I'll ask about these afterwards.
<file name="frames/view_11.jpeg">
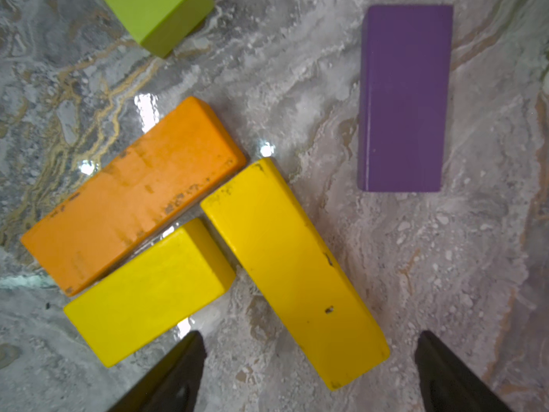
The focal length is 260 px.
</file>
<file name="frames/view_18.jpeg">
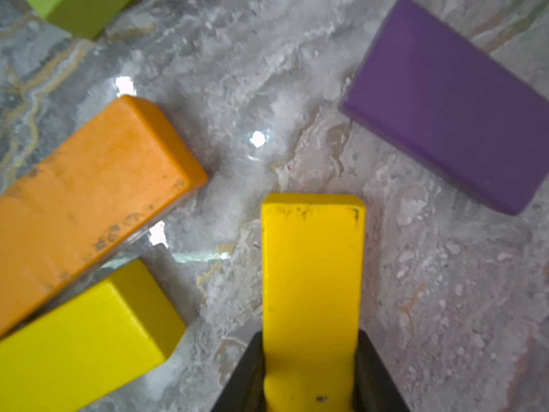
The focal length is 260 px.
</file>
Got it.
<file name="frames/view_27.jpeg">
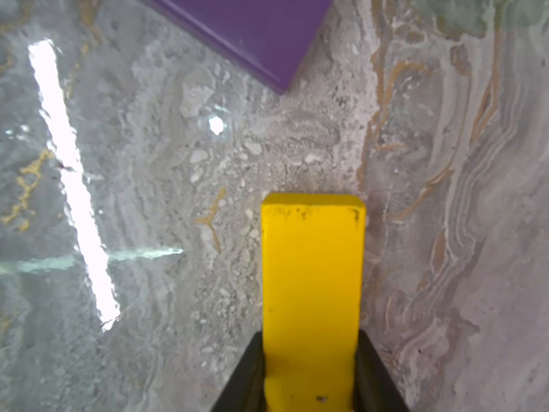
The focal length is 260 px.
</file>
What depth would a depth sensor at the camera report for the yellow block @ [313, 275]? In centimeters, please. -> roughly 7.6 centimetres
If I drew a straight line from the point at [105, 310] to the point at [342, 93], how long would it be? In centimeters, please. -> roughly 10.2 centimetres
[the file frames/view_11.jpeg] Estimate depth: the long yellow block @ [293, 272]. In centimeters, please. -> roughly 10.2 centimetres
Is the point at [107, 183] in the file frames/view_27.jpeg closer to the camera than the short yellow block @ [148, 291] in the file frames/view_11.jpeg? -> yes
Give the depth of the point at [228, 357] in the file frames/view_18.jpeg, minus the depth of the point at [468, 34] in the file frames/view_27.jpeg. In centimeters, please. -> 2.6 centimetres
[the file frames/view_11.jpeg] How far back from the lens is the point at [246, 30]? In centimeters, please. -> roughly 10.3 centimetres
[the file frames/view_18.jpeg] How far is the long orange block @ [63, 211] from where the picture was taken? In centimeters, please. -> roughly 8.0 centimetres
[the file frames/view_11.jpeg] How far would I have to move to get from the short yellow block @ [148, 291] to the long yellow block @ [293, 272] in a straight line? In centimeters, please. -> roughly 5.7 centimetres
